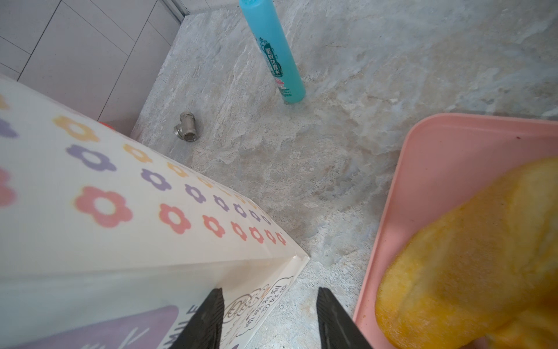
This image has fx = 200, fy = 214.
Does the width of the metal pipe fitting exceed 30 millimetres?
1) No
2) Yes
2
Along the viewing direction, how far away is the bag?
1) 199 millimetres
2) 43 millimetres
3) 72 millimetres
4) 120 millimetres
3
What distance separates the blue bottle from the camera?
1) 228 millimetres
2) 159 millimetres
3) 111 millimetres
1
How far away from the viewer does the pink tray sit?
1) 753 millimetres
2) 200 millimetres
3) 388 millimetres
2
